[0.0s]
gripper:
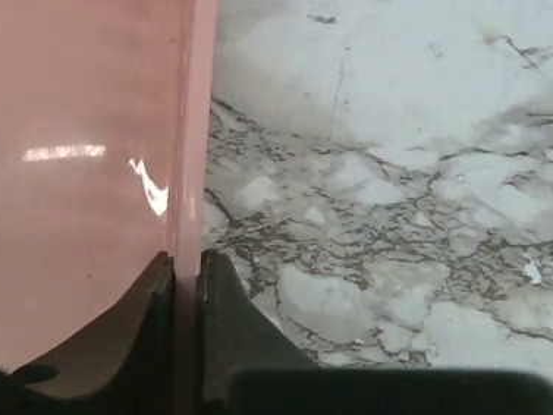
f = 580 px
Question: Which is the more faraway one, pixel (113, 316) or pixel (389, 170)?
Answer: pixel (389, 170)

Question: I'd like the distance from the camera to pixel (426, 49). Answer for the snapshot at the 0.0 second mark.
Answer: approximately 230 millimeters

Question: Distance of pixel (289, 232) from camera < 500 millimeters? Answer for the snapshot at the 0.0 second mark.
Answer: yes

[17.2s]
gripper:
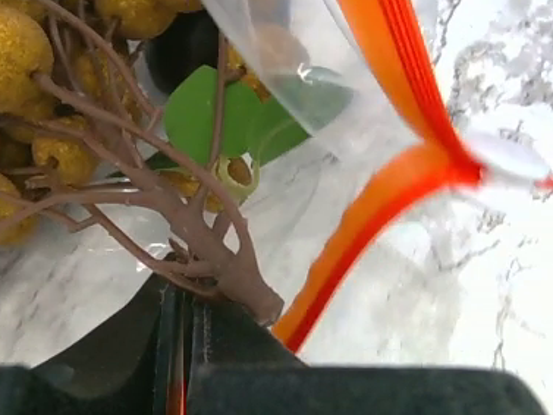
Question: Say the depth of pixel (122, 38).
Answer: approximately 181 millimeters

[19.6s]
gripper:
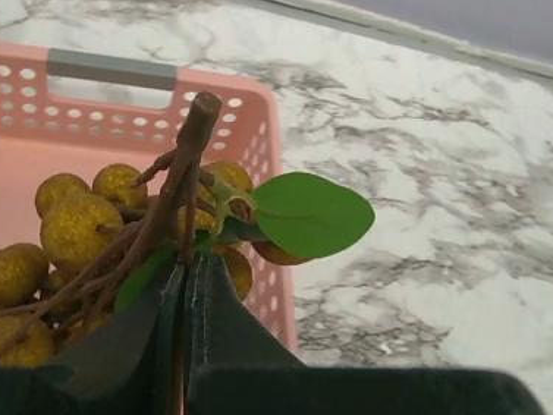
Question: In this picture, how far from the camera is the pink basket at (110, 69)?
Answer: approximately 342 millimeters

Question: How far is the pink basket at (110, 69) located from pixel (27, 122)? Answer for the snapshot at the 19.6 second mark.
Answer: approximately 80 millimeters

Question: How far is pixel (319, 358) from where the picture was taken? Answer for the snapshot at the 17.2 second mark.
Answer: approximately 226 millimeters

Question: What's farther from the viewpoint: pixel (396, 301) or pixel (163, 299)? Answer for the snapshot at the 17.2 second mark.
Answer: pixel (396, 301)

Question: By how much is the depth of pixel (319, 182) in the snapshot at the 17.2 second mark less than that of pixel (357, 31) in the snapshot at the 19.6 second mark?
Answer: 310 millimeters

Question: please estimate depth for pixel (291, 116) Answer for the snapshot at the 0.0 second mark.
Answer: approximately 218 millimeters

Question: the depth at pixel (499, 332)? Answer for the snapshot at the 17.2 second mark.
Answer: approximately 260 millimeters

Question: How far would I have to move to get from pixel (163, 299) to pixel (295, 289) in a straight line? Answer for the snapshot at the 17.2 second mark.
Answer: approximately 131 millimeters

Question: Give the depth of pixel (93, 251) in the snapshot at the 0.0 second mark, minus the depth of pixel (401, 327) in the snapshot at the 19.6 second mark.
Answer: -212 millimeters

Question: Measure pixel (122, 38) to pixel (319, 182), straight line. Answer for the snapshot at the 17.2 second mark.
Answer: approximately 110 millimeters

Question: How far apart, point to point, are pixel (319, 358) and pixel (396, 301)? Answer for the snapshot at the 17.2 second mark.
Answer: approximately 45 millimeters

